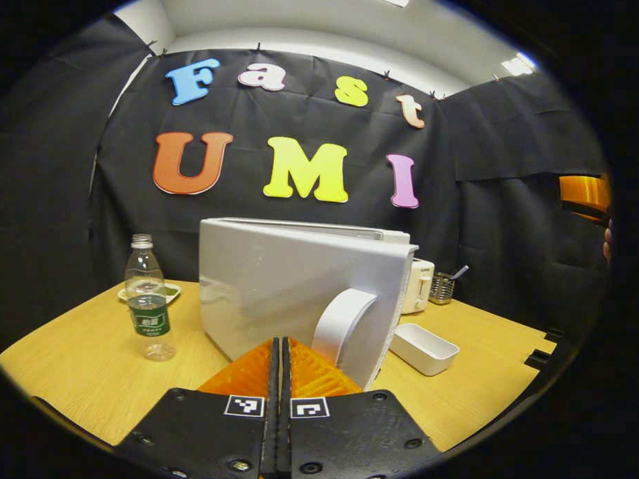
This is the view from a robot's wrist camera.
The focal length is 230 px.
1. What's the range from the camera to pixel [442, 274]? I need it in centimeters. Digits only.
66.6
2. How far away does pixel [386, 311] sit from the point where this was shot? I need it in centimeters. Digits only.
12.3
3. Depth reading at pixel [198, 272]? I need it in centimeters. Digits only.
69.4
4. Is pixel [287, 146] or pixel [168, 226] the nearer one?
pixel [168, 226]
